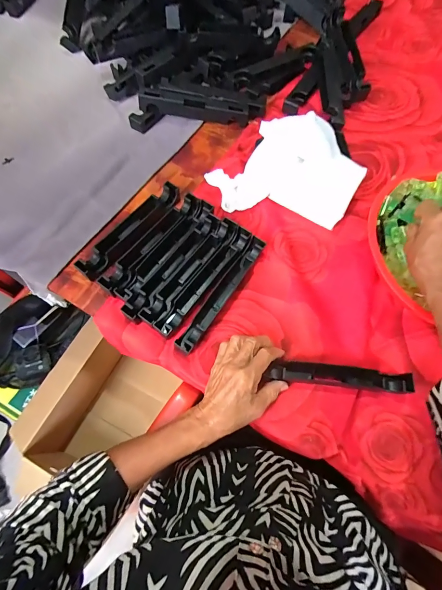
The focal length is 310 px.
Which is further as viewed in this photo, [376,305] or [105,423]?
[105,423]

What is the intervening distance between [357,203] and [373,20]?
0.54m

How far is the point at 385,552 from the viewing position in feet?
1.30

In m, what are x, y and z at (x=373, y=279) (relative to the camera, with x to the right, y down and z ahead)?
(0.225, -0.023, 0.463)

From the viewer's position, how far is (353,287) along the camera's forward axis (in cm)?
45.8

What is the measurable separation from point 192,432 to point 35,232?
39.1 centimetres

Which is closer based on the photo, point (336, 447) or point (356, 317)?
point (336, 447)

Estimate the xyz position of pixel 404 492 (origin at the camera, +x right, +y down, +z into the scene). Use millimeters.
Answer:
(222, 239, 381)

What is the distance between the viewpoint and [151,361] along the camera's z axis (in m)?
0.43

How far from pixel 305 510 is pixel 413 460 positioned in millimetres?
158

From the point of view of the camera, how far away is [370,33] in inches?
27.96

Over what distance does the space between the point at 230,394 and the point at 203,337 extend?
0.10 m

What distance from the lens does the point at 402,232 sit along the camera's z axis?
17.03 inches

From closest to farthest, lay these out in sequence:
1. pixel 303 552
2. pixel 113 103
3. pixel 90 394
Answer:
pixel 303 552 → pixel 113 103 → pixel 90 394

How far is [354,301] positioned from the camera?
0.45 metres

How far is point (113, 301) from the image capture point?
449 mm

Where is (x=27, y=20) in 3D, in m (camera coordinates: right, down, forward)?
(-0.437, -0.617, 0.709)

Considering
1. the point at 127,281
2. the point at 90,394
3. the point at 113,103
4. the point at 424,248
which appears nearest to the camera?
the point at 424,248

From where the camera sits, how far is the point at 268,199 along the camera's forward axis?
512 millimetres

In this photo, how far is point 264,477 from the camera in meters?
0.39

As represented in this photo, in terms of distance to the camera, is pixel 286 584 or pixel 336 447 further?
pixel 336 447

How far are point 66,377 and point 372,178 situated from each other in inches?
31.27

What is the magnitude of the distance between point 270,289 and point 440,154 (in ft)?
1.39
